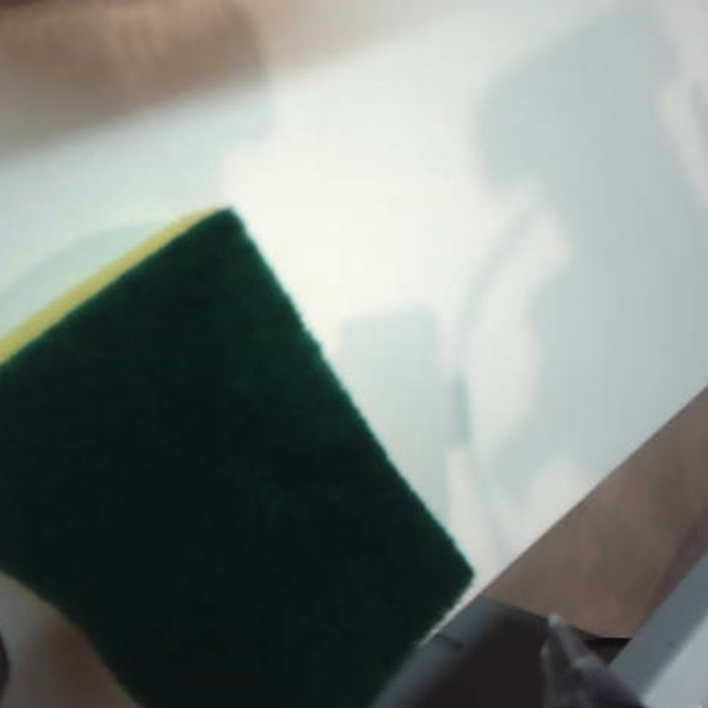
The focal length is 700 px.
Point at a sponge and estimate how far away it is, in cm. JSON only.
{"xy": [159, 454], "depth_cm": 12.4}
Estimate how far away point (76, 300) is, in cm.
14.2
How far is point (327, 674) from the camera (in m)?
0.145
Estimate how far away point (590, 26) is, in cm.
21.9
